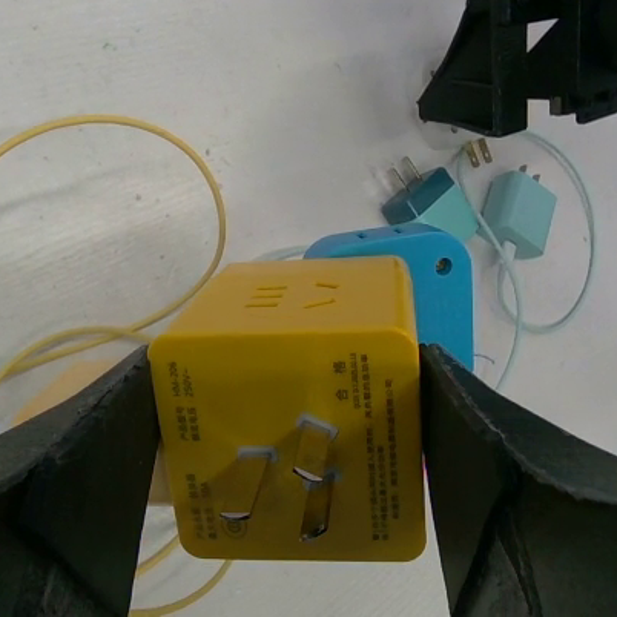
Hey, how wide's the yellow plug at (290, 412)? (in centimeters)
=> 5.6
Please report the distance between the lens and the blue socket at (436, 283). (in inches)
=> 7.7
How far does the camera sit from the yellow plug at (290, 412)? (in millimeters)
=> 128
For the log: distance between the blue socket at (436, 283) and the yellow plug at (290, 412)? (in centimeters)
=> 8.3
